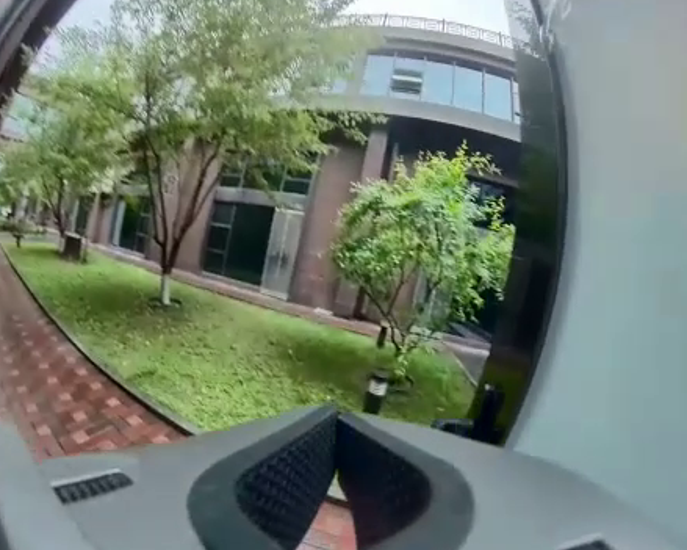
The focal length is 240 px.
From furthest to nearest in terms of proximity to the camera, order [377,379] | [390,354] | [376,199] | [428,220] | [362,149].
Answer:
[362,149] > [390,354] > [376,199] > [428,220] > [377,379]

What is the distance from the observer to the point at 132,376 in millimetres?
1486

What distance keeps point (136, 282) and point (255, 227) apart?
3.616m

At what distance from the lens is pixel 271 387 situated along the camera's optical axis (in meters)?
2.032

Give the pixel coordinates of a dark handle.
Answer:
[478,419]

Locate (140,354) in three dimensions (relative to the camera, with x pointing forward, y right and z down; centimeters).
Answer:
(182.8, -207.3, 80.1)

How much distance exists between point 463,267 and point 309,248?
15.928 ft

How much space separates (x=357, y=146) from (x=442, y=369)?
5882 millimetres

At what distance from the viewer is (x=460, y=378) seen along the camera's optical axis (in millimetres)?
3169

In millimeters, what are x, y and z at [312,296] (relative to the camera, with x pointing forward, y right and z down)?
(6372, -864, 604)

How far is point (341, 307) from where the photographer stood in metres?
5.999

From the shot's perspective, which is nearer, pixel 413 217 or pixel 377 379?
pixel 377 379

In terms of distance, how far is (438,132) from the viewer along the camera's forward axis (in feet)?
18.195

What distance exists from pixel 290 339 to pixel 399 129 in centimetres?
596.2

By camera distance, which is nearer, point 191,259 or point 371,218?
point 371,218

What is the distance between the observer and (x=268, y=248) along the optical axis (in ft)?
21.960

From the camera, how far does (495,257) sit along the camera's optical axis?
2021mm

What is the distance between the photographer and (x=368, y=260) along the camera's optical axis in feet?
7.601
